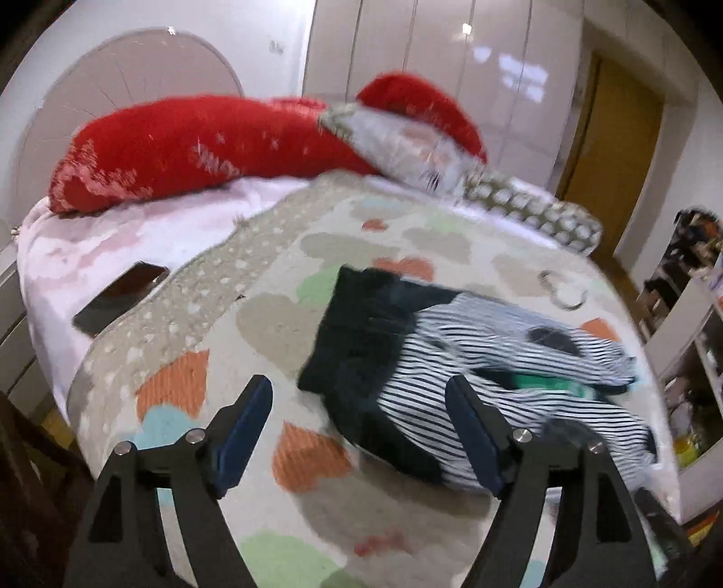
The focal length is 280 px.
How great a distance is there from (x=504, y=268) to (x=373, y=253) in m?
0.236

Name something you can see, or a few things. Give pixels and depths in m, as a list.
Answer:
- dark phone [120, 296]: 0.270 m

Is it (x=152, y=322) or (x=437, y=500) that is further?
(x=152, y=322)

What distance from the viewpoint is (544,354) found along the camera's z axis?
259mm

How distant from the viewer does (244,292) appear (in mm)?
317

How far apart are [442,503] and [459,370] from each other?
0.395 ft

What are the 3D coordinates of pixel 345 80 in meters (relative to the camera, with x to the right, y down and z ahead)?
(-0.105, -1.799, 1.704)

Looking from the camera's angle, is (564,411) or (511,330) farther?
(511,330)

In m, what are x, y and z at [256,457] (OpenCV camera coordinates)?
(-0.078, 0.117, 0.180)

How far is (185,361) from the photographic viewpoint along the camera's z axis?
0.755 feet

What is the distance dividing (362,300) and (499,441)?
0.723ft

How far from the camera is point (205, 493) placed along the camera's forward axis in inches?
1.88

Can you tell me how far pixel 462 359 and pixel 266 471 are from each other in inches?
7.98

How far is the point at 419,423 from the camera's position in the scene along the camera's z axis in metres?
0.211

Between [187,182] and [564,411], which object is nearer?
[564,411]

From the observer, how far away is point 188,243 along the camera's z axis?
15.46 inches

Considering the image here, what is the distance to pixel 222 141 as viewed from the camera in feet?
1.612

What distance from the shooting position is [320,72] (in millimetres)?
1705
